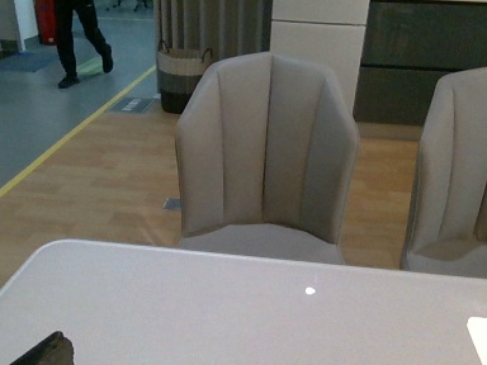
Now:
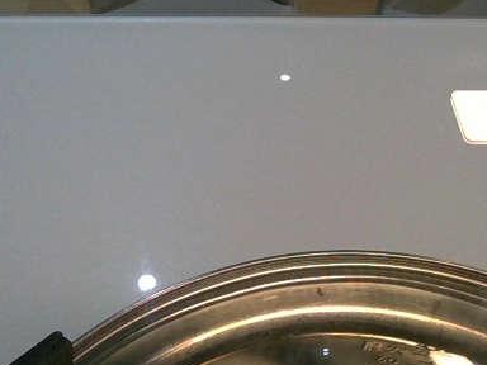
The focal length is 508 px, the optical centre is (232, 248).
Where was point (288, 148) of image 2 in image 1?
[357, 352]
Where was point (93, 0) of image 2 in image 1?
[184, 227]
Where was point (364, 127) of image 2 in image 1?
[406, 342]
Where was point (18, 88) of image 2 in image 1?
[177, 295]
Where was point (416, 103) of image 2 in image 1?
[439, 330]
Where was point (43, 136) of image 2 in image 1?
[197, 328]
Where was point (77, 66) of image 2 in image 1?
[215, 285]
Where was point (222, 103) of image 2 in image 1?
[312, 318]
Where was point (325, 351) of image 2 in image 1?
out of view
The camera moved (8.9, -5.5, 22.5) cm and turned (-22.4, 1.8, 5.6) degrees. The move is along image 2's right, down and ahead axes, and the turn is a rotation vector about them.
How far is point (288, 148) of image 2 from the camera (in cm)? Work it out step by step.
Match in image 1: (357, 352)
Lens distortion: small
Without the rotation = (357, 352) rotated by (22.4, -1.8, -5.6) degrees = (340, 139)
Parallax in x = 340 − 288 = 52 px
Pixels from centre = 340 − 232 = 108 px
Depth = (focal length × move right − pixels from centre × move ahead) / parallax = (508 × 8.9 − 108 × 22.5) / 52 = (4521.2 − 2430) / 52 = 2091.2 / 52 = 40.2 cm
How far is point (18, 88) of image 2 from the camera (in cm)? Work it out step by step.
Match in image 1: (177, 295)
Lens distortion: small
Without the rotation = (177, 295) rotated by (22.4, -1.8, -5.6) degrees = (153, 98)
Parallax in x = 153 − 18 = 135 px
Pixels from centre = 153 − 232 = -79 px
Depth = (focal length × move right − pixels from centre × move ahead) / parallax = (508 × 8.9 − (-79) × 22.5) / 135 = (4521.2 − (-1777.5)) / 135 = 6298.7 / 135 = 46.7 cm
